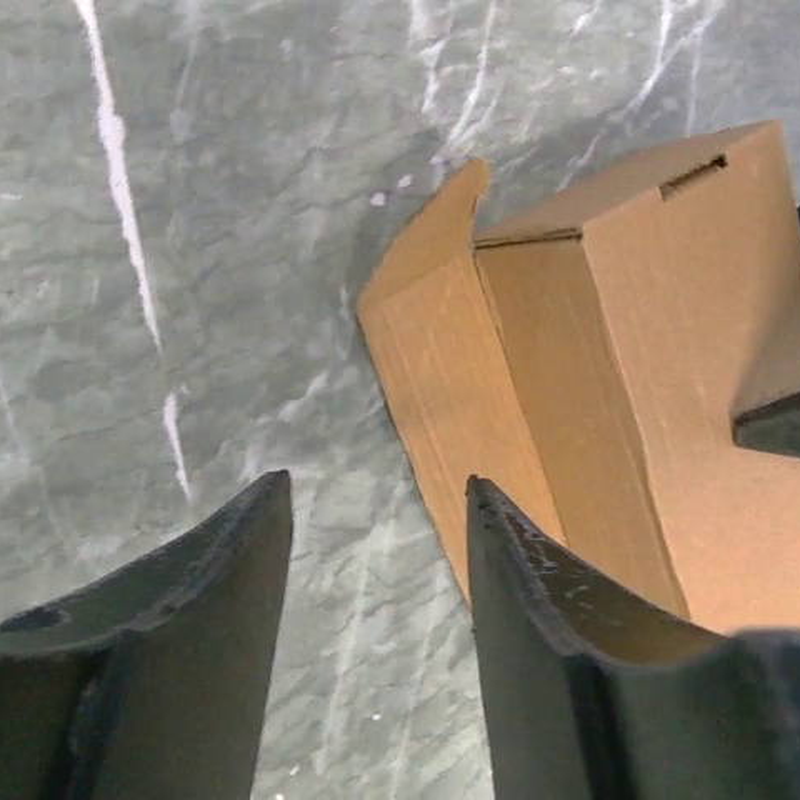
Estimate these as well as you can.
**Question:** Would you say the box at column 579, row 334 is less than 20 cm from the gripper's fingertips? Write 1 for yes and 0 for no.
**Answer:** 1

